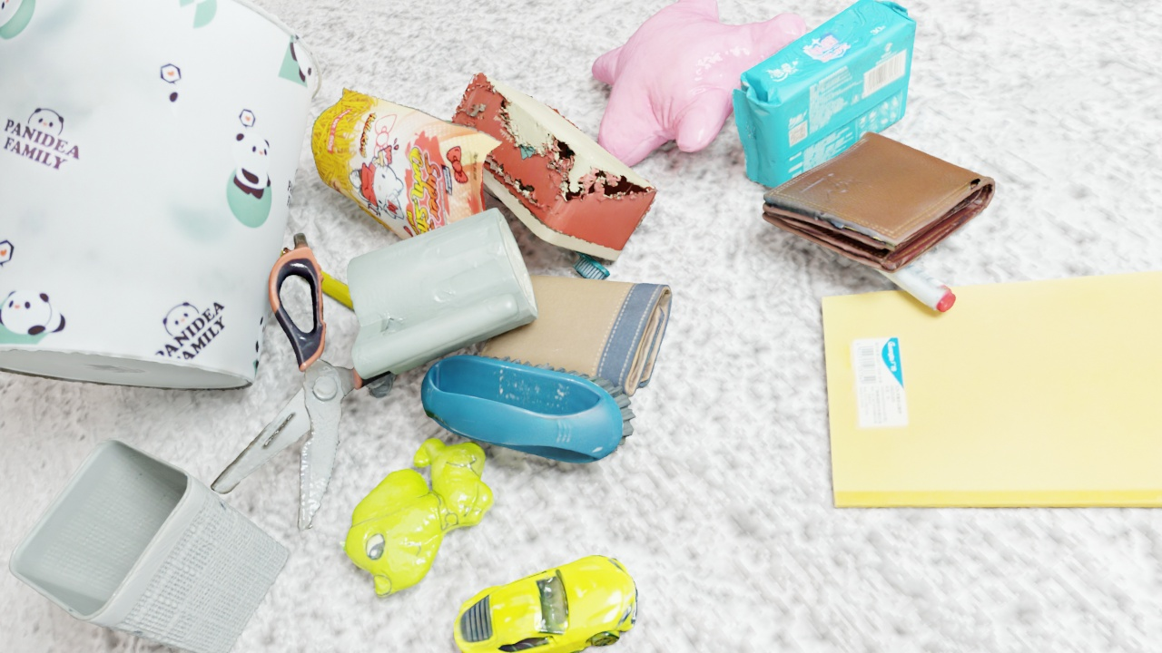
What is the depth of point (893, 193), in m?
0.525
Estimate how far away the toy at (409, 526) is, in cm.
52.5
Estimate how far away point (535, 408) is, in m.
0.489
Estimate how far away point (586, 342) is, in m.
0.552
